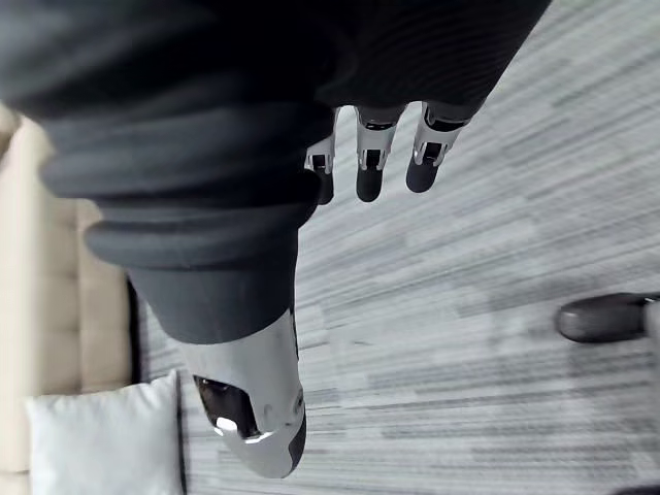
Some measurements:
The z-distance from the camera to the spot at (469,217) is 59.7 cm.
The spot at (327,389) has a depth from the camera of 72.1 cm.
The image puts the spot at (462,34) at a depth of 6.7 cm.
Taking the spot at (215,242) as the reference, the spot at (590,33) is farther away by 47.6 cm.
The distance from the camera to the spot at (592,32) is 53.7 cm.
